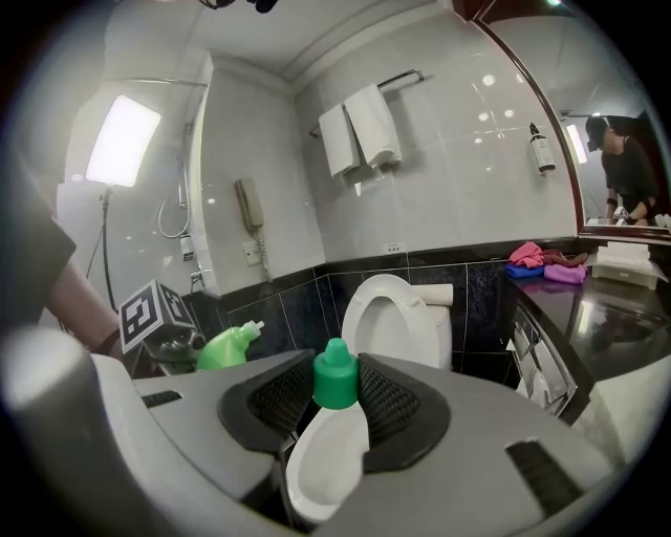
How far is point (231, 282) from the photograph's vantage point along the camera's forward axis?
513 millimetres

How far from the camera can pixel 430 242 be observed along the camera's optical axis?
1.855 feet

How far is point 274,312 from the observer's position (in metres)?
0.640

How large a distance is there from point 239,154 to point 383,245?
2.492ft

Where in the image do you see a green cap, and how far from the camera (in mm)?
(337, 377), 91 mm

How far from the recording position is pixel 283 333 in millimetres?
664

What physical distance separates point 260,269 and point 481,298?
883 millimetres

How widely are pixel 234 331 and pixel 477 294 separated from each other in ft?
2.404

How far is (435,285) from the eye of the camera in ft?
1.797

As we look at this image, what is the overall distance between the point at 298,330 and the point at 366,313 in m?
0.377

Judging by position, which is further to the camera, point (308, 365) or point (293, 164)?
point (293, 164)

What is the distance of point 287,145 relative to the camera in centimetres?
73.7

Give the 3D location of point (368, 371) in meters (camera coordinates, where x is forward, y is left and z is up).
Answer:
(0.087, -0.019, -0.063)

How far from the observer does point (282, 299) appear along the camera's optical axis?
0.679 metres

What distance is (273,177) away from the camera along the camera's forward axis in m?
0.670

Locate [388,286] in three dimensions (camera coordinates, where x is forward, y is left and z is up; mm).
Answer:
(488, -162, -54)

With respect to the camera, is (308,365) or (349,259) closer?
(308,365)

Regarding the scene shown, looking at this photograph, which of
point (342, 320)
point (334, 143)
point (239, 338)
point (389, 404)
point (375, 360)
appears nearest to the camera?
point (389, 404)
